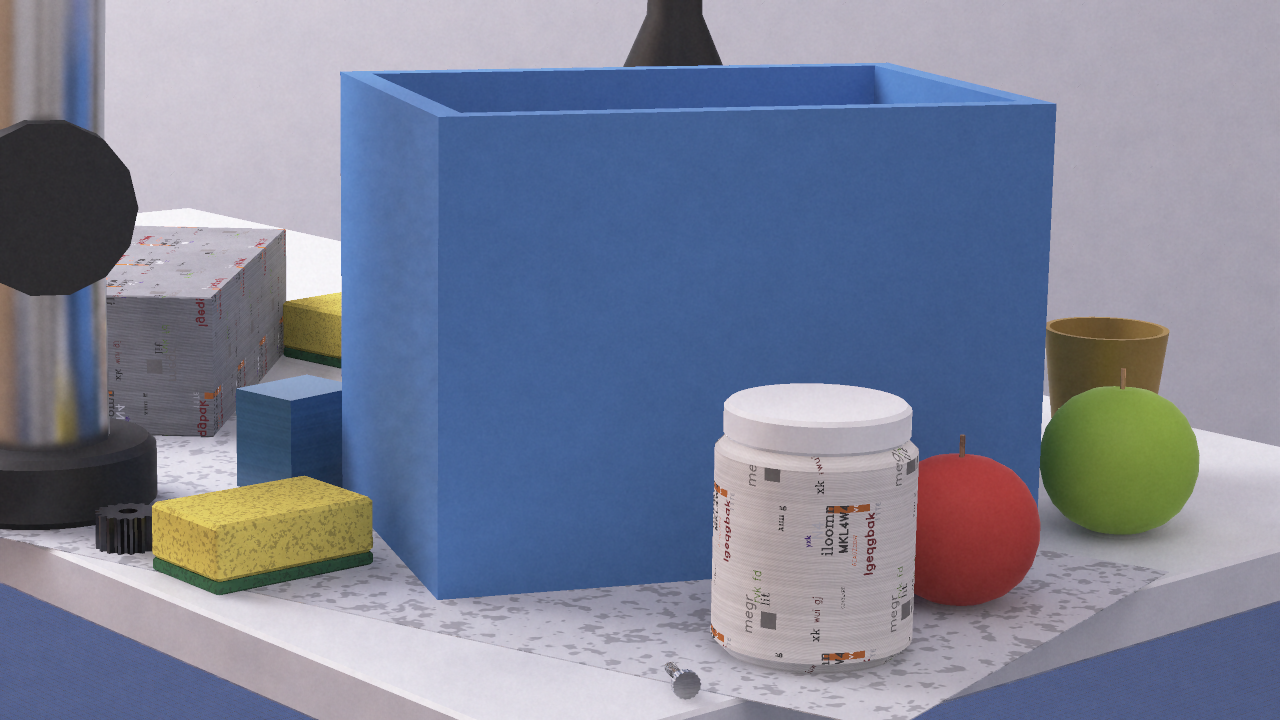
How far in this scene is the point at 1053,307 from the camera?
3937 mm

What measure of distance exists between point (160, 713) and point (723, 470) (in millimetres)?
2090

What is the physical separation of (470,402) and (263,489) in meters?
0.134

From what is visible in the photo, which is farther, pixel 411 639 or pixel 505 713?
pixel 411 639

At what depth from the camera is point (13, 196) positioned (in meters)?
1.346

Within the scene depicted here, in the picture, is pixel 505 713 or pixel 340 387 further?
pixel 340 387

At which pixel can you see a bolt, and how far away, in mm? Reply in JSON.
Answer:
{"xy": [683, 681], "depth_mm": 1135}

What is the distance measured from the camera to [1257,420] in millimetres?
4026

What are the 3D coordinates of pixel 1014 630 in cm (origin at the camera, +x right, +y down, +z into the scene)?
(16.6, 12.0, 123.9)

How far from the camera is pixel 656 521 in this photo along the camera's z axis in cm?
129.7

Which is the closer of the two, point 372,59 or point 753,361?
point 753,361

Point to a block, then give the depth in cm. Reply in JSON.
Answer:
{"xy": [289, 430], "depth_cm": 143.6}

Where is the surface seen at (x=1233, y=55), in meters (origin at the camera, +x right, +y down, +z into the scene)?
(0.829, -0.425, 3.909)

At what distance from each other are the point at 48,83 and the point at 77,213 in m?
0.064

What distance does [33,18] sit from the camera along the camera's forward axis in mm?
1347

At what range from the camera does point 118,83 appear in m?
3.647

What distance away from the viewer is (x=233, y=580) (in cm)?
127.5

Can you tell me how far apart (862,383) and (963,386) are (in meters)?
0.052

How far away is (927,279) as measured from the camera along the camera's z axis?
131.6 centimetres
